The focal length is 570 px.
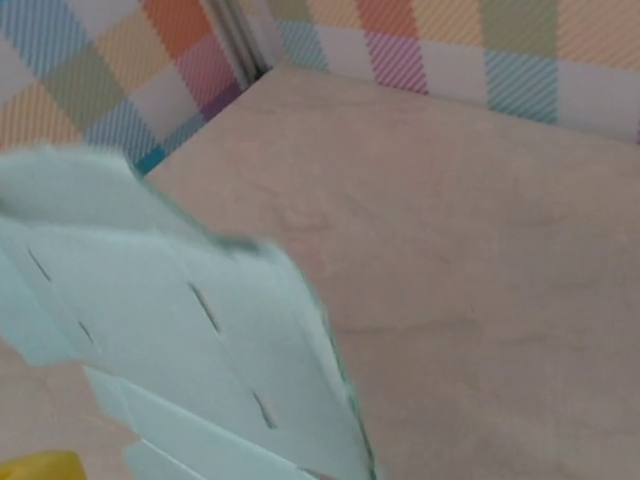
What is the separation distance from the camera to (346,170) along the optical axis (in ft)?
2.244

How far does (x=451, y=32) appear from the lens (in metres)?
0.642

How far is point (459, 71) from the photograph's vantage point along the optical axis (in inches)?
26.61

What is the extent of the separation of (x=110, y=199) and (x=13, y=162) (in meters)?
0.041

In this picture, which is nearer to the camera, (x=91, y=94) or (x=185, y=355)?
(x=185, y=355)

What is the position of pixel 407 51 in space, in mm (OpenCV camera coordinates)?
(110, -236, 711)

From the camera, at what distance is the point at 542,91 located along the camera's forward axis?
0.613 metres

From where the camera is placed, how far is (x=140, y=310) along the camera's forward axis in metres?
0.217

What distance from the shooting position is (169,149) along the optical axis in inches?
35.47

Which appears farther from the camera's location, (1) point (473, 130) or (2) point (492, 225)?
(1) point (473, 130)

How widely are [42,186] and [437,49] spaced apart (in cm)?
57.5

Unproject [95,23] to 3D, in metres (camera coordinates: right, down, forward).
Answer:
(-0.289, -0.280, 0.760)

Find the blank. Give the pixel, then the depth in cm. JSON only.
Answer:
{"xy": [188, 348], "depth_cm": 20.6}

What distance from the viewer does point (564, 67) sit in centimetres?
57.6

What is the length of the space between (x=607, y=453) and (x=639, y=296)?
14.2cm

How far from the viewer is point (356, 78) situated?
81.3 centimetres

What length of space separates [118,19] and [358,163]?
15.18 inches

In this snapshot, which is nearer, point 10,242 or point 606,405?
point 10,242
